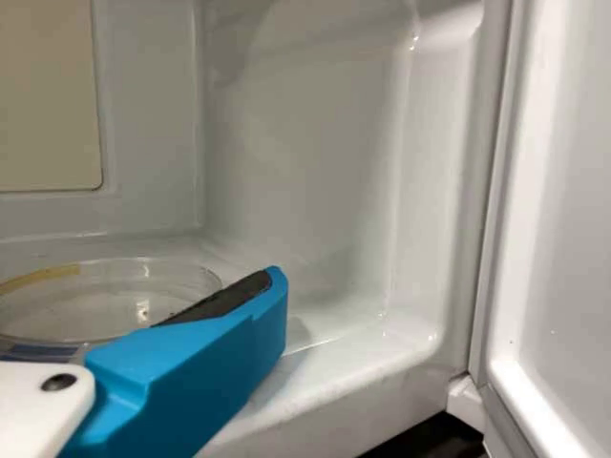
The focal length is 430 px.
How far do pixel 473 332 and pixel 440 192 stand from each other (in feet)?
0.16

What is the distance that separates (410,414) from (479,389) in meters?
0.02

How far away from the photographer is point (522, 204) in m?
0.12

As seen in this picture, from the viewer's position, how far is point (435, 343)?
14.0 cm

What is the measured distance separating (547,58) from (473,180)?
1.40 inches

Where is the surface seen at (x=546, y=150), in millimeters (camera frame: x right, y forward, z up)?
(62, 110, 20)

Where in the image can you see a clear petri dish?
(100, 306)

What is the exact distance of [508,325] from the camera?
0.13 m

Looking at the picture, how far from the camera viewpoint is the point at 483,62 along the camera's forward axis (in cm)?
11.9

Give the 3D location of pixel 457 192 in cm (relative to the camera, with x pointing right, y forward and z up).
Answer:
(4.5, 12.7, 1.1)

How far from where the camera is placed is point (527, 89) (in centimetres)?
10.8

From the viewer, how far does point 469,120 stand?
0.12 m

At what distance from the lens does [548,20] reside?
10.3 cm

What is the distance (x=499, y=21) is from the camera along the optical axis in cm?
11.5
